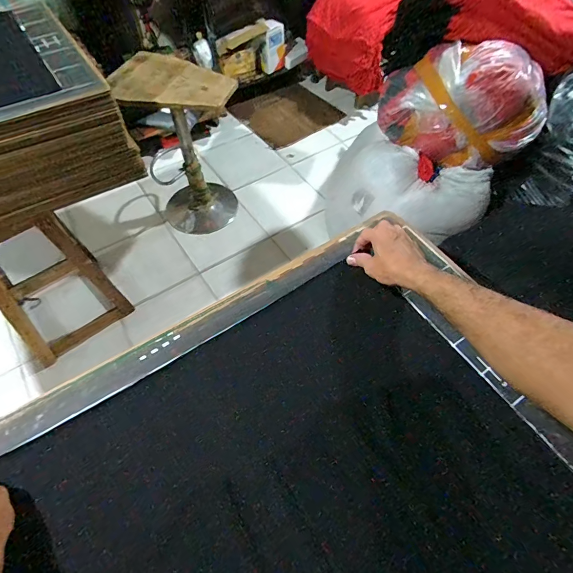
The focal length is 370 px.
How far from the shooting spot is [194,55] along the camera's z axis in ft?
6.561

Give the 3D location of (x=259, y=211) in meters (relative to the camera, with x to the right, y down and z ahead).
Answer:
(-0.158, -0.441, 2.140)

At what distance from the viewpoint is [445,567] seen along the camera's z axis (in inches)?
16.61

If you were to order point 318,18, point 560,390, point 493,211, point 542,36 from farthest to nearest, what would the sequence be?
1. point 318,18
2. point 493,211
3. point 542,36
4. point 560,390

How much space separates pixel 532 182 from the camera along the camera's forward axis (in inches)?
48.46

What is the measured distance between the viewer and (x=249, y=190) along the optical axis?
2.174 m

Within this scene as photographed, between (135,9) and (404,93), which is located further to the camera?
(135,9)

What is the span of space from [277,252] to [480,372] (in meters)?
1.390

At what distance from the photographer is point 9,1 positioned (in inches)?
61.15

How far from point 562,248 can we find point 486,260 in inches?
10.22

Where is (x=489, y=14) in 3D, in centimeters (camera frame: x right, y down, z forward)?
(58.5, -78.4, 105.6)

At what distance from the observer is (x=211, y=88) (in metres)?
1.415

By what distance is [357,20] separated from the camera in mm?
2041

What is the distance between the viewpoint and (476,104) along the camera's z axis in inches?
42.48

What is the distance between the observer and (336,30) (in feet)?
7.178

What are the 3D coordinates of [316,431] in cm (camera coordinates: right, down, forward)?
(4.2, 20.4, 51.5)

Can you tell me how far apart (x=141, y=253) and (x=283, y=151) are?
106.8cm

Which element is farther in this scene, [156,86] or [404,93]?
[156,86]

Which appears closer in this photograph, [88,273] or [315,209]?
[88,273]

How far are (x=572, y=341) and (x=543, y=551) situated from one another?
269mm

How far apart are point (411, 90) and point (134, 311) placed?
1346 millimetres

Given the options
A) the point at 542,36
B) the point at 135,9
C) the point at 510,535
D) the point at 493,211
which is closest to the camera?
the point at 510,535

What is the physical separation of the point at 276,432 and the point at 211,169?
188.9cm
